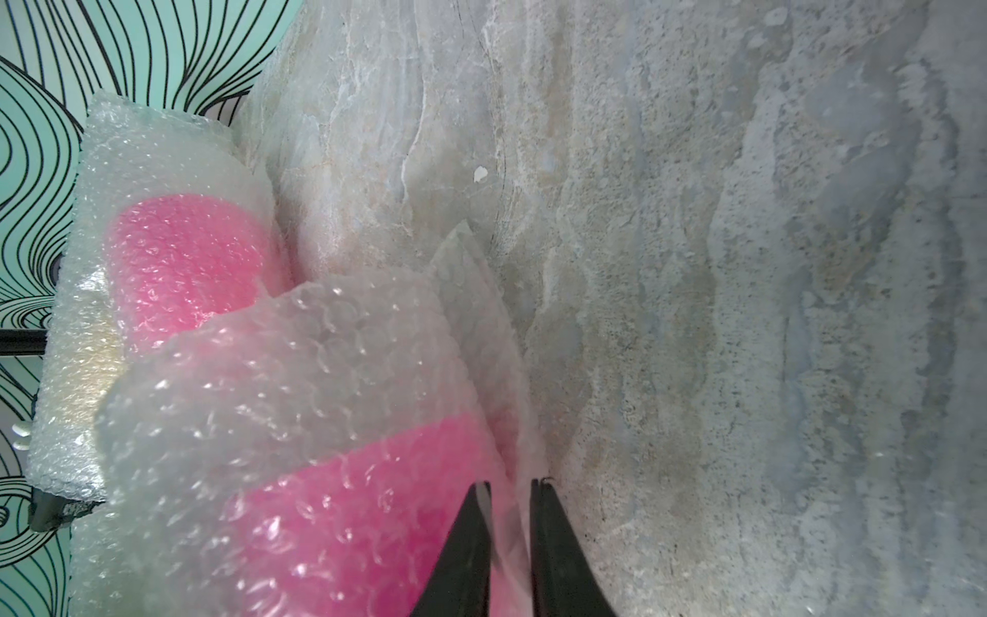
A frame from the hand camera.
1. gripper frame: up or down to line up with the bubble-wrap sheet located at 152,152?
To aim directly at the bubble-wrap sheet located at 152,152, the end effector must shift, in its own frame, up.
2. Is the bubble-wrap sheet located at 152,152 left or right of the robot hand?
The side of the gripper that the bubble-wrap sheet located at 152,152 is on is the left.
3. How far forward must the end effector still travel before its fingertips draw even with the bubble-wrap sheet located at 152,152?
Along the tool axis, the bubble-wrap sheet located at 152,152 sits beyond the tool tip by 19 cm.
